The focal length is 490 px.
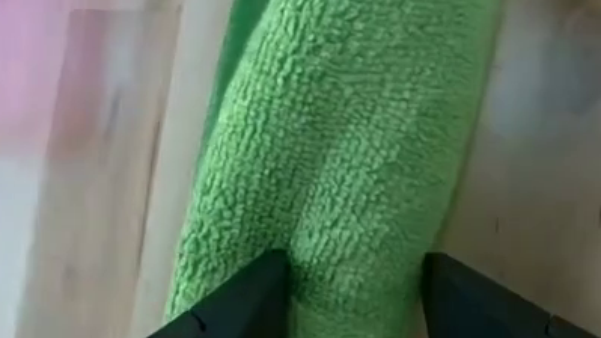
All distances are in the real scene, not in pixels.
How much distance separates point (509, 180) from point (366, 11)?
1.92 inches

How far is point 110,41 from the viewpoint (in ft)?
0.503

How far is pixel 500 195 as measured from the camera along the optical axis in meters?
0.107

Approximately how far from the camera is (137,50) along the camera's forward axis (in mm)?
149

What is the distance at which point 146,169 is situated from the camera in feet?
0.468

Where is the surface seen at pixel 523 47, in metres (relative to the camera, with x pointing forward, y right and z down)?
(0.109, 0.051, -0.027)

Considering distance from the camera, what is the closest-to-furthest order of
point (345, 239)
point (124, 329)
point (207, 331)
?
1. point (207, 331)
2. point (345, 239)
3. point (124, 329)

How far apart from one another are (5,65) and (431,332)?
0.160 meters

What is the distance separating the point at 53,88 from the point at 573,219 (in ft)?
0.503

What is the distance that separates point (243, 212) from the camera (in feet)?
0.316

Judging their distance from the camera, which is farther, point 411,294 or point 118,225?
point 118,225

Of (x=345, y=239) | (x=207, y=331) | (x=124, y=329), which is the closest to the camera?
(x=207, y=331)

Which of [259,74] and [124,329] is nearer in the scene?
[259,74]

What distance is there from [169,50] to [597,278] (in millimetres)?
124

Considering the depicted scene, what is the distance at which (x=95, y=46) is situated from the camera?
15.5cm

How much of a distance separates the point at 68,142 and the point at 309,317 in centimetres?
10.1

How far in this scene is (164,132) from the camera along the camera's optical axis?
14.2 centimetres

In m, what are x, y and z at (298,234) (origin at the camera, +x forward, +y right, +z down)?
(0.097, 0.000, 0.013)

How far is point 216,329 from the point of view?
0.221 ft

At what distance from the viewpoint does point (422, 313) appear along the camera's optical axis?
0.347ft

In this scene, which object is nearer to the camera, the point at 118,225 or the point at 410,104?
the point at 410,104

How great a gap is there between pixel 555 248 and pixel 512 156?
0.022 m

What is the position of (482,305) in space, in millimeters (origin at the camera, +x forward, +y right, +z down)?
(77, 30, 22)
